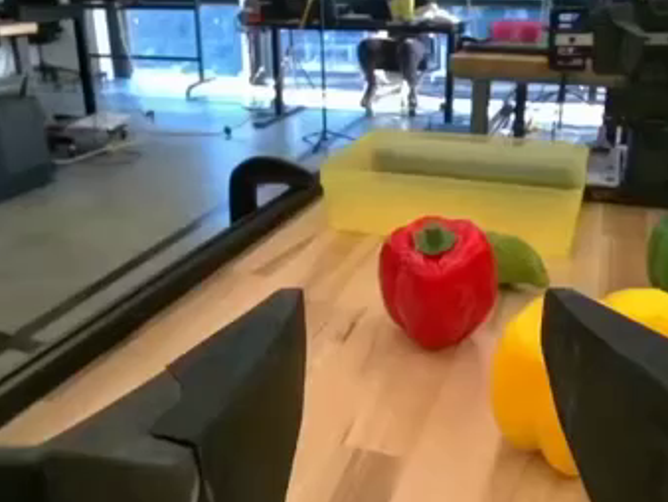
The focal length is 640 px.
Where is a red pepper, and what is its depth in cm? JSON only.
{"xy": [435, 263], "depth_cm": 41.6}
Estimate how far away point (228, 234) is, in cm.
60.3
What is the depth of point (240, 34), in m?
4.845
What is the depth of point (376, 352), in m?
0.443
